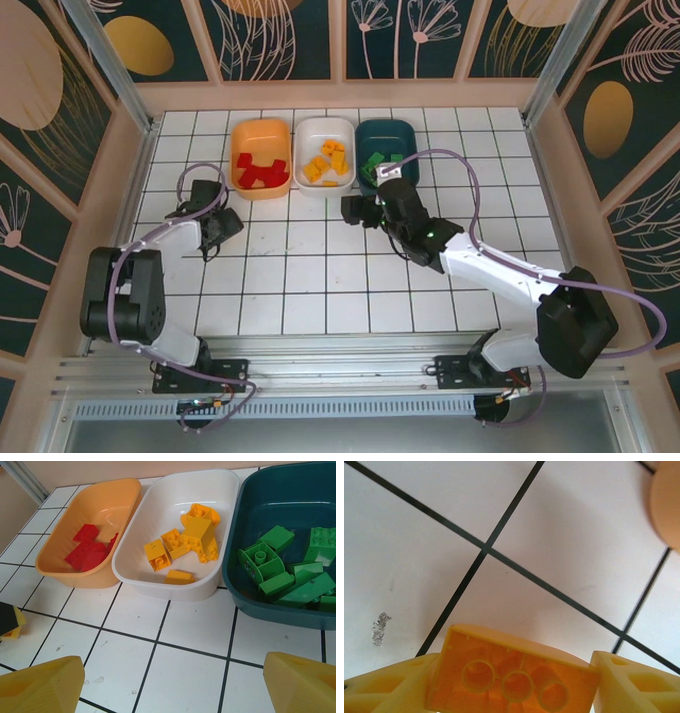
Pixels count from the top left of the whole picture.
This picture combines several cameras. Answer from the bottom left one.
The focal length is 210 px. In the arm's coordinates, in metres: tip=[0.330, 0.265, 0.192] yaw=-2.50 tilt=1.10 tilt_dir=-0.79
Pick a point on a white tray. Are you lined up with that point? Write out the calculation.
White tray: pixel (176, 495)
Going straight down, the gripper lands at: (216, 706)
Gap right in the picture ≈ -0.022 m
Gap up in the picture ≈ 0.362 m
Picture right, in the arm's axes = (cos(yaw), sin(yaw)) = (cos(-2.50), sin(-2.50)) = (-0.801, -0.598)
Picture up, in the arm's axes = (-sin(yaw), cos(yaw)) = (0.598, -0.801)
Move = gap right × picture right + gap up × picture up = -0.022 × (-0.801, -0.598) + 0.362 × (0.598, -0.801) = (0.234, -0.277) m
Target = tip + move = (0.330, 0.265) + (0.234, -0.277) = (0.564, -0.012) m
Length of the move = √(0.234² + (-0.277)²) = 0.363 m
Lined up (within 0.02 m)? 0.363 ≥ 0.02, so no
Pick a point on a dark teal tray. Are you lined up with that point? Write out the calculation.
Dark teal tray: pixel (273, 503)
Going straight down, the gripper lands at: (216, 706)
Gap right in the picture ≈ 0.142 m
Gap up in the picture ≈ 0.295 m
Picture right, in the arm's axes = (cos(yaw), sin(yaw)) = (cos(-2.50), sin(-2.50)) = (-0.801, -0.598)
Picture up, in the arm's axes = (-sin(yaw), cos(yaw)) = (0.598, -0.801)
Move = gap right × picture right + gap up × picture up = 0.142 × (-0.801, -0.598) + 0.295 × (0.598, -0.801) = (0.063, -0.321) m
Target = tip + move = (0.330, 0.265) + (0.063, -0.321) = (0.393, -0.056) m
Length of the move = √(0.063² + (-0.321)²) = 0.327 m
Lined up (within 0.02 m)? 0.327 ≥ 0.02, so no
